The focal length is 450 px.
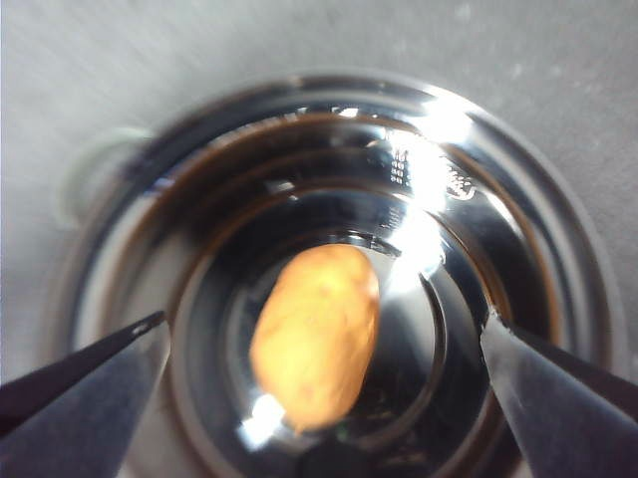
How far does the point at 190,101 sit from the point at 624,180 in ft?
1.149

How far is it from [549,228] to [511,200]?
0.021 metres

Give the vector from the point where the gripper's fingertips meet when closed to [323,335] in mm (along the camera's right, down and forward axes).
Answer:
(-2, 18, 68)

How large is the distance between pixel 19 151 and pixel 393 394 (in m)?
0.367

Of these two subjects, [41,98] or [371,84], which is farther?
[41,98]

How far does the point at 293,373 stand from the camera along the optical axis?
0.666ft

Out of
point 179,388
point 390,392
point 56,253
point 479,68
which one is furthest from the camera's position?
point 479,68

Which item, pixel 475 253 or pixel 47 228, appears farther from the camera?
pixel 47 228

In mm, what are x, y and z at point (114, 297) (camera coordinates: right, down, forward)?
(-99, 28, 210)

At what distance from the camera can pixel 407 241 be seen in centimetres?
28.5

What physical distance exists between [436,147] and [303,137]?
0.065 meters

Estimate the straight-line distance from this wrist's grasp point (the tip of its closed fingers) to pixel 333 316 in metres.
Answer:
0.072

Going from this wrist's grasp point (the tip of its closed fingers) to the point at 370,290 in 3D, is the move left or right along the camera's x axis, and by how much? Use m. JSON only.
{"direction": "right", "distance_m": 0.021}

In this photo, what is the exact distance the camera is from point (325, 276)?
214 mm

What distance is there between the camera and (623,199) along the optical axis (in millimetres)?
325

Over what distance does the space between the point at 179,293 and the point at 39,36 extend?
14.04 inches

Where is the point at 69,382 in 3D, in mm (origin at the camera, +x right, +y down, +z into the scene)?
(-50, 28, 87)

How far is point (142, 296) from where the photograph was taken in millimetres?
226

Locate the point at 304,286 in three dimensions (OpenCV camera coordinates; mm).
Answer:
(-11, 23, 213)

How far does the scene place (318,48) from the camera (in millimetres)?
404

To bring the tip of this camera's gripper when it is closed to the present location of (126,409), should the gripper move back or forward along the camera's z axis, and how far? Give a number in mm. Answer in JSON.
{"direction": "back", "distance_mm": 27}

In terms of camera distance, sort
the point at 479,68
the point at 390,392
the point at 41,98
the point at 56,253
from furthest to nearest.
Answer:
the point at 41,98 → the point at 479,68 → the point at 56,253 → the point at 390,392

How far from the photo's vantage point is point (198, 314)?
0.265 m

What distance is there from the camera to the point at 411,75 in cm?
38.3

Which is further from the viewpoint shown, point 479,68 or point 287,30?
point 287,30

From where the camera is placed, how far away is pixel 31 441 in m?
0.077

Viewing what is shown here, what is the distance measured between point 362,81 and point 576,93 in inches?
9.56
